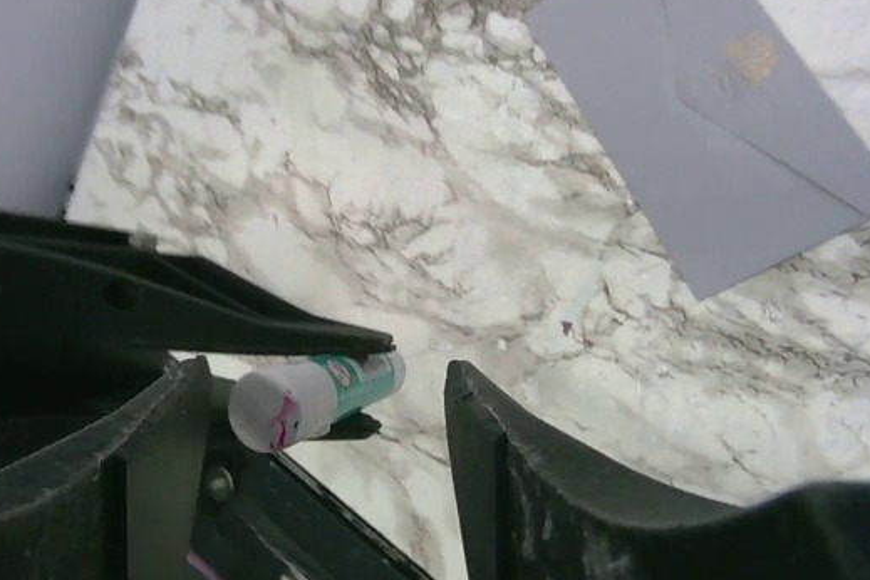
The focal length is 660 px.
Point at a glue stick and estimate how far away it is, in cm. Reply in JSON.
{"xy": [280, 406], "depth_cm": 15.4}
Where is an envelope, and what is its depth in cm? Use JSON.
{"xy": [743, 163], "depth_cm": 37.5}
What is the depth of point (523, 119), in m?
0.446
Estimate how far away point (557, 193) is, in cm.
43.4
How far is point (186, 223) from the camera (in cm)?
61.5
